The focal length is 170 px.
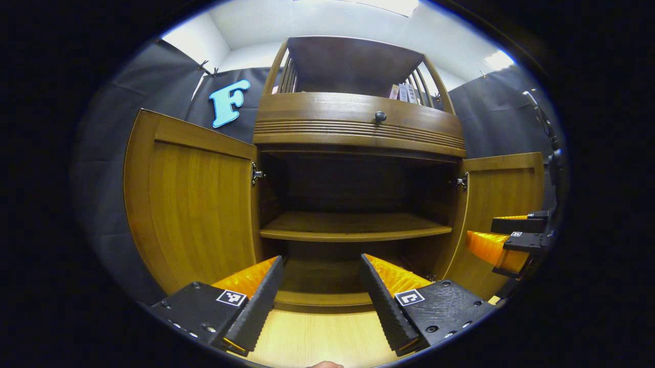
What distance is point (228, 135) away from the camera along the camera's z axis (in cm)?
67.2

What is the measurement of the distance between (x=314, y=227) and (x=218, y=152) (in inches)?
11.97

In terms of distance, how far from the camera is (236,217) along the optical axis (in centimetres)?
28.6

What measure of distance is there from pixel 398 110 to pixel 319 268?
674 mm

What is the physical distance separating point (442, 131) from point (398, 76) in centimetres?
51.2

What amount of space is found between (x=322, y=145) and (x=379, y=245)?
1.979 feet

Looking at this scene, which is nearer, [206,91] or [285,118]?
[285,118]

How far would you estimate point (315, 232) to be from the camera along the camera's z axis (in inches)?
14.43

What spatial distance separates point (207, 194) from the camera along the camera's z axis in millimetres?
202

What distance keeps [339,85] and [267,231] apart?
0.81 m

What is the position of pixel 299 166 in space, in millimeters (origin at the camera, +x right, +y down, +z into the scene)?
(-109, -84, 638)

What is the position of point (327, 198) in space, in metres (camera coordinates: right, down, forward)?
(0.003, 0.061, 0.663)

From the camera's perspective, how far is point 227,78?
658mm

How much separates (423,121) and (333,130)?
8.79 inches

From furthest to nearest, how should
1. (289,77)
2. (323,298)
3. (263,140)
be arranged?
1. (289,77)
2. (323,298)
3. (263,140)

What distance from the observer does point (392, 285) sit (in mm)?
81

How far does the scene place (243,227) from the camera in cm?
30.8

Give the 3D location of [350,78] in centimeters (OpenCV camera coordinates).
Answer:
(11.8, -60.0, 64.8)

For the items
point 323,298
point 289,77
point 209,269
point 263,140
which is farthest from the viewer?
point 289,77

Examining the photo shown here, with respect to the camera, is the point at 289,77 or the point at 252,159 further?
the point at 289,77

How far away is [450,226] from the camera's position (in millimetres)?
345

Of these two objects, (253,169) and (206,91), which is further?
(206,91)

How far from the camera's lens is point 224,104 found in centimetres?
66.0
